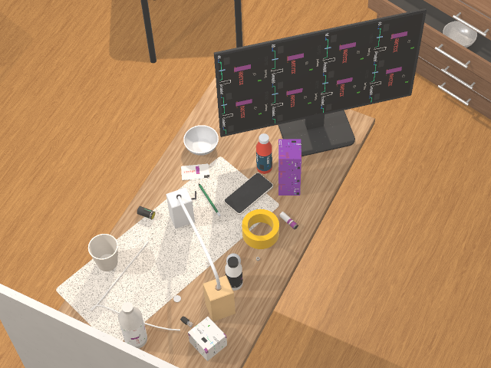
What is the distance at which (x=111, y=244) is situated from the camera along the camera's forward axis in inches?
113.41

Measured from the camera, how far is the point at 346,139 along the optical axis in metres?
3.13

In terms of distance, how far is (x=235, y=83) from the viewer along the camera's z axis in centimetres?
286.2

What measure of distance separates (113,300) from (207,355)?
1.101ft

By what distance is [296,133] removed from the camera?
3146mm

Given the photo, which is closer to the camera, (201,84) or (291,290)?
(291,290)

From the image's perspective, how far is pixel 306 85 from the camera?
2.95m

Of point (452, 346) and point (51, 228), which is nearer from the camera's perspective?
point (452, 346)

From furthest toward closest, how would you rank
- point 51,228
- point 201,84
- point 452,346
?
point 201,84
point 51,228
point 452,346

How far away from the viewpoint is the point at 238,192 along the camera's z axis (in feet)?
9.93

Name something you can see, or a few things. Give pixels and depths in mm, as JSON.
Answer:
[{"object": "bottle", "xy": [234, 273], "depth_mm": 2772}, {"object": "battery", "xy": [146, 212], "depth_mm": 2975}]

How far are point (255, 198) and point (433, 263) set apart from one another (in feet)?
3.38

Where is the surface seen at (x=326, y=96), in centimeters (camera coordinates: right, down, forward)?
(24.6, -26.8, 301.9)

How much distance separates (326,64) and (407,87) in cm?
33.6

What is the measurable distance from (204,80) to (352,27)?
1.56 metres

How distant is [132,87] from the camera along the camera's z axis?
13.987 feet

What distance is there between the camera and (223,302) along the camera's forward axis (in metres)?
2.72

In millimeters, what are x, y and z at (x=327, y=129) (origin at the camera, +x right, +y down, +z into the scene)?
(262, -174, 3153)
